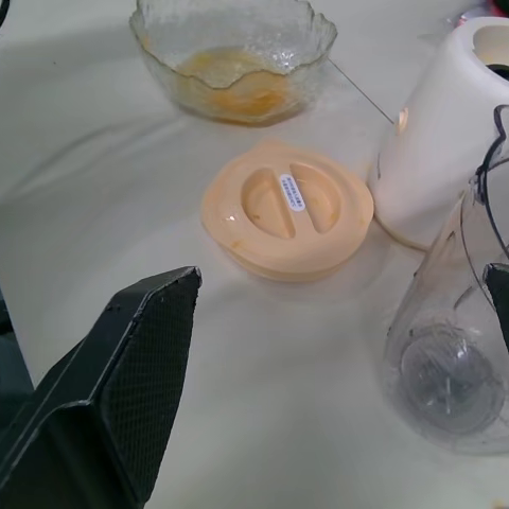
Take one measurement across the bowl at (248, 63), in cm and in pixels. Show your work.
Real size ~ 15.5 cm
Opposite edges: (145, 63), (321, 63)
Size in pixels = 321 - 145 = 176 px
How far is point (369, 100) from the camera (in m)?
0.465
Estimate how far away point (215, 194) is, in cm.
32.3
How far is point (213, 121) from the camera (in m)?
0.402
